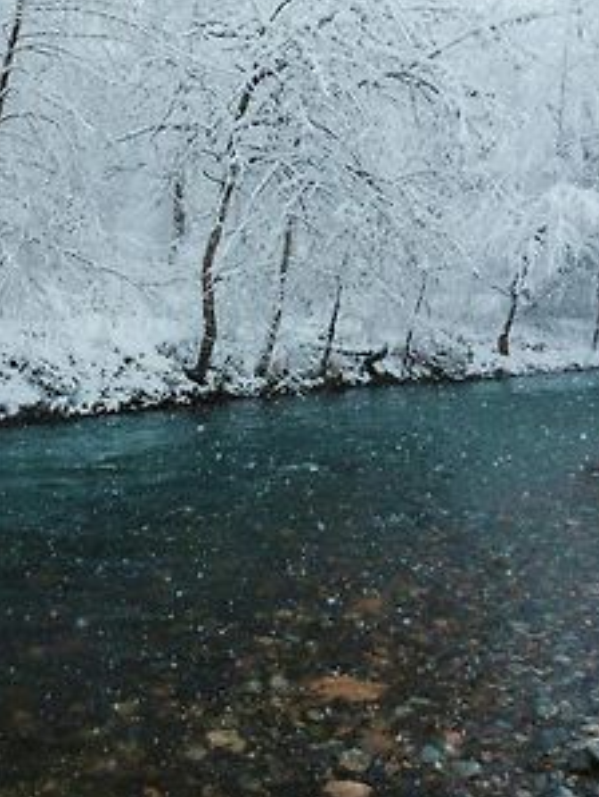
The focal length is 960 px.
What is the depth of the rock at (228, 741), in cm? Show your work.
Opposite edges: (205, 736), (246, 745)
Actual size ~ 28.3 cm
Apparent size = sqrt((246 - 205)**2 + (745 - 736)**2) = 42 px
Depth = focal length * actual size / apparent size = 960 * 28.3 / 42 = 646.9 cm
